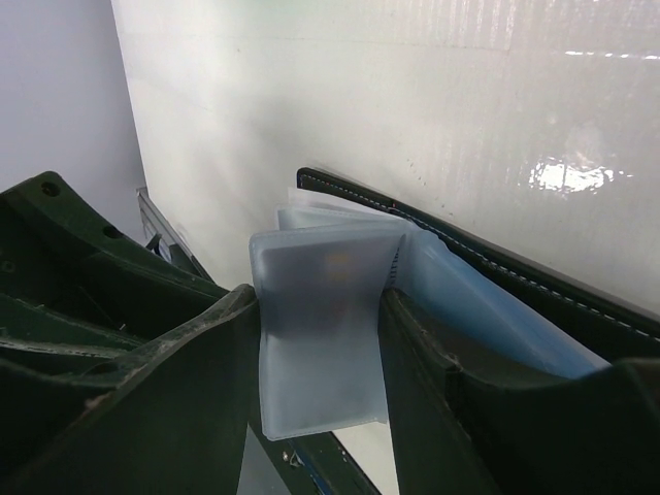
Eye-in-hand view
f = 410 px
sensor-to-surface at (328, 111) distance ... 168 millimeters
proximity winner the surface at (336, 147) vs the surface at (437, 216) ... the surface at (437, 216)
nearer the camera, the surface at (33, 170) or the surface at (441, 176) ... the surface at (441, 176)
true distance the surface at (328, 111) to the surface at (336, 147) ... 15 millimeters
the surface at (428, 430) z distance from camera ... 79 millimeters
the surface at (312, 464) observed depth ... 288 millimeters
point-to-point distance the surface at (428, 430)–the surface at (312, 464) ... 243 millimeters
